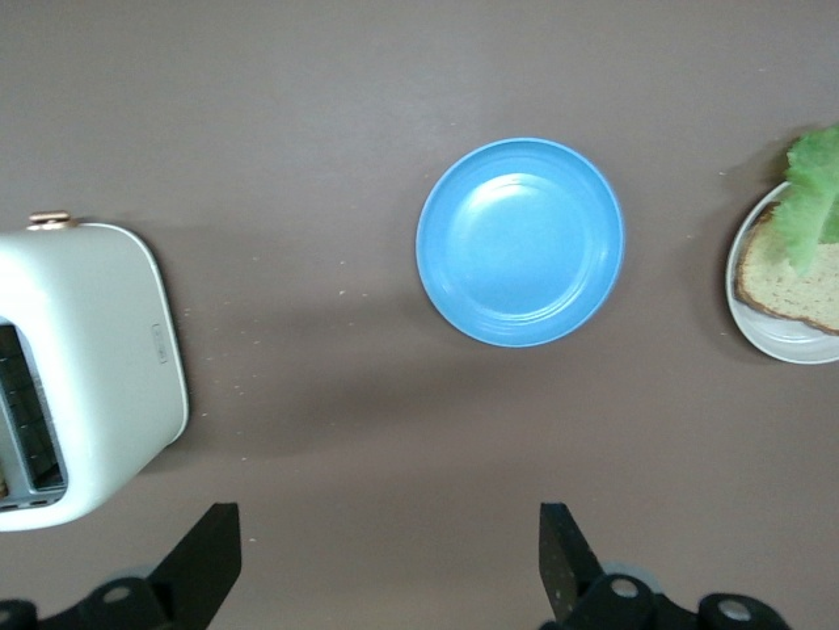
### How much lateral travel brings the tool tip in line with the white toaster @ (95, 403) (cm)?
left: 23.7 cm

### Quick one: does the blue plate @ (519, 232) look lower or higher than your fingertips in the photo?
higher

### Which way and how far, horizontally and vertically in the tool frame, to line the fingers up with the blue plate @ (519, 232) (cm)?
right: 10.4 cm / up: 11.8 cm

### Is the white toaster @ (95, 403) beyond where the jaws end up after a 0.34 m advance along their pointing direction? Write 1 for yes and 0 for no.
0

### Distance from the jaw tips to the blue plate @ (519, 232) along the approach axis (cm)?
around 34.6 cm

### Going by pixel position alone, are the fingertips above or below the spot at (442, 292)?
below

